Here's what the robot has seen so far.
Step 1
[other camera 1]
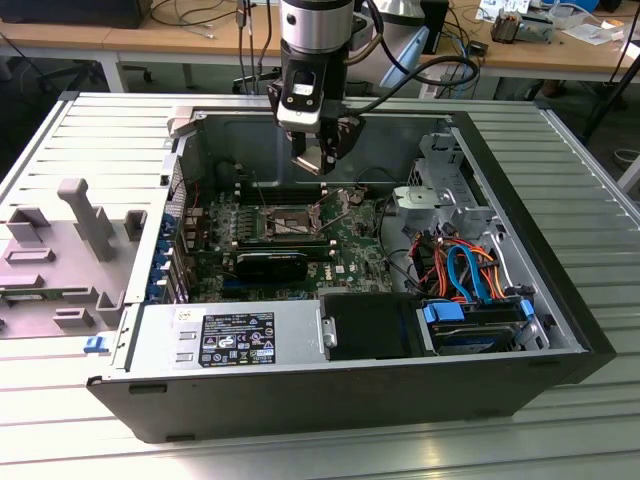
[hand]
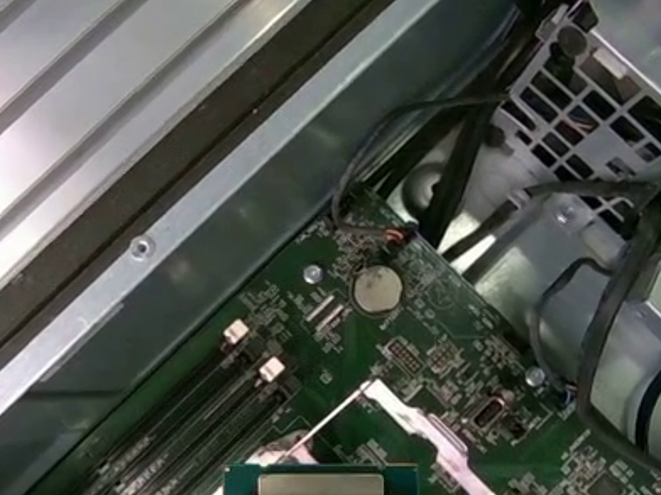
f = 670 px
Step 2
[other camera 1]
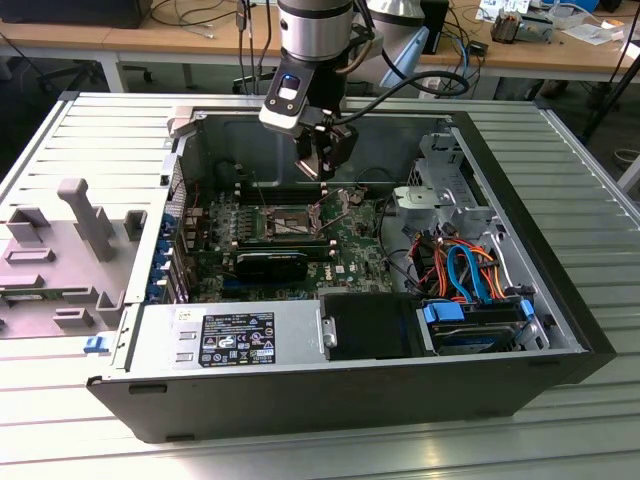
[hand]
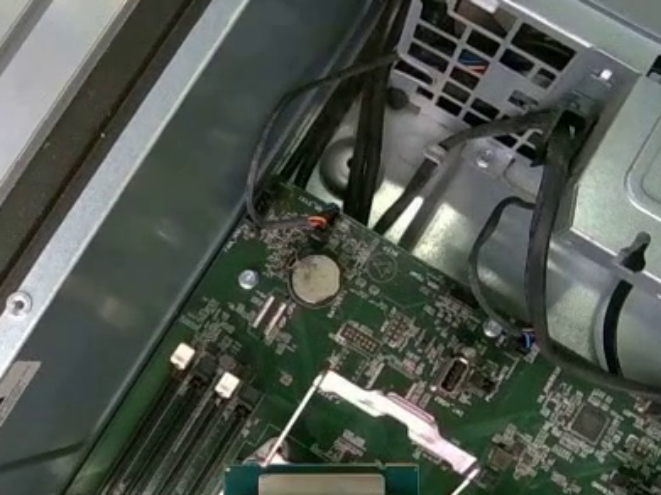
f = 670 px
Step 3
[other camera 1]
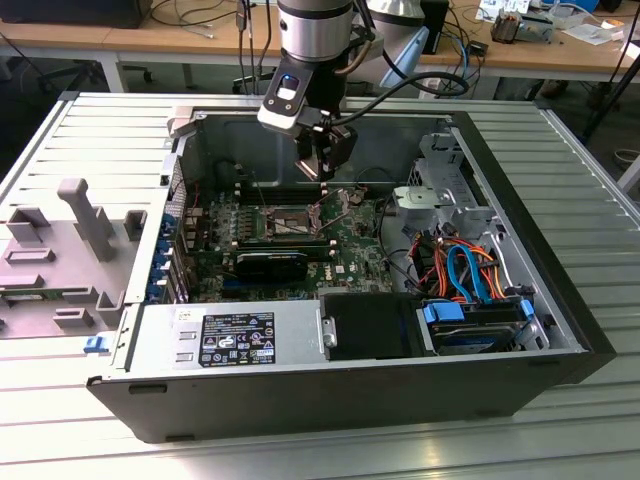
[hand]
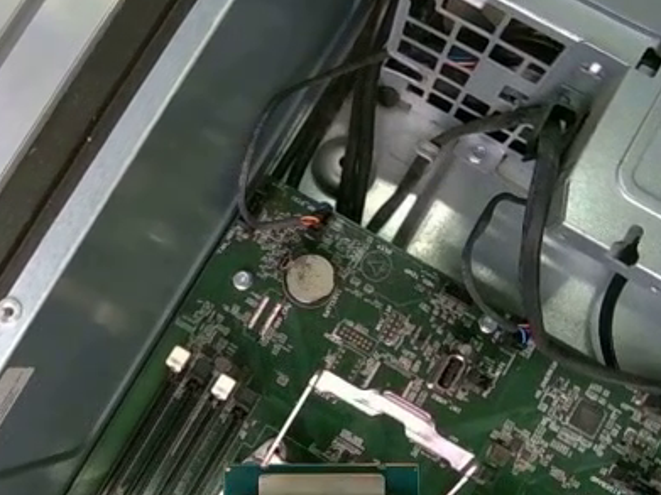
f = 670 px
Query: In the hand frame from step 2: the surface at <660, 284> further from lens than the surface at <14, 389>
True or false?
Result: true
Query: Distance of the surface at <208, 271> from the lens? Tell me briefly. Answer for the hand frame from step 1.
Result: The depth is 22.0cm.
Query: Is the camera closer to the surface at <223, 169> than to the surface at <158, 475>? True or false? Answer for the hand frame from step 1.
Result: true
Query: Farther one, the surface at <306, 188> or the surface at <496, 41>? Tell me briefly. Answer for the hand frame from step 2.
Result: Farther: the surface at <306, 188>
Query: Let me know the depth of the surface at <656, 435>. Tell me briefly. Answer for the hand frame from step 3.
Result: It's roughly 27.0cm from the lens.
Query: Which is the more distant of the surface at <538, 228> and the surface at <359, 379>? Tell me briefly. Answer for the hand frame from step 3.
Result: Looks like the surface at <359, 379>.
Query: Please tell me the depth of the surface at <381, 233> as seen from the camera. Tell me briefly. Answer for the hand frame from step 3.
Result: Close to 29.4cm.
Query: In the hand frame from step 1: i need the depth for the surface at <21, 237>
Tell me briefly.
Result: The surface at <21, 237> sits about 29.9cm away.
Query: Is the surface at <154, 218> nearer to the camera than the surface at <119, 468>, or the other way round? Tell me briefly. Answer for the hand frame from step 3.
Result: The surface at <154, 218> is nearer the lens.
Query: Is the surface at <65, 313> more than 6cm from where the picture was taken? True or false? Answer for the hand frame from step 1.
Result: true
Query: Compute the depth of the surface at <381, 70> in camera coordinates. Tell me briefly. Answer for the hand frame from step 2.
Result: About 29.3cm from the camera.
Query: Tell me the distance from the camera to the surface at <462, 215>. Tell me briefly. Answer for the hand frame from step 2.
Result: Approximately 29.9cm.
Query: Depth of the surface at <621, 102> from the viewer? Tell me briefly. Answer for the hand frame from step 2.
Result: I'd estimate 21.1cm.
